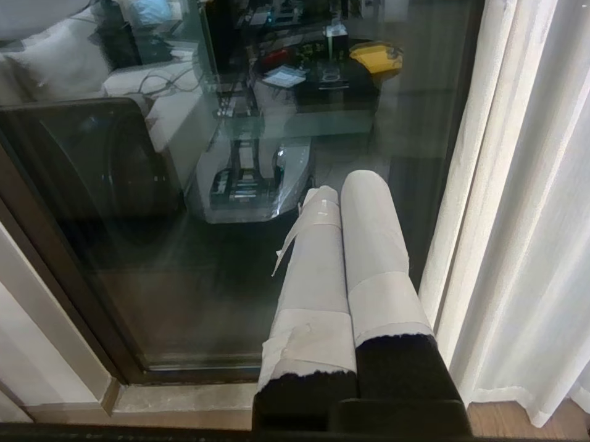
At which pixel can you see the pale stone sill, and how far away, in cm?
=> (189, 399), 124.6 cm
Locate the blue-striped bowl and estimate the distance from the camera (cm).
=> No blue-striped bowl in view, so I can't say.
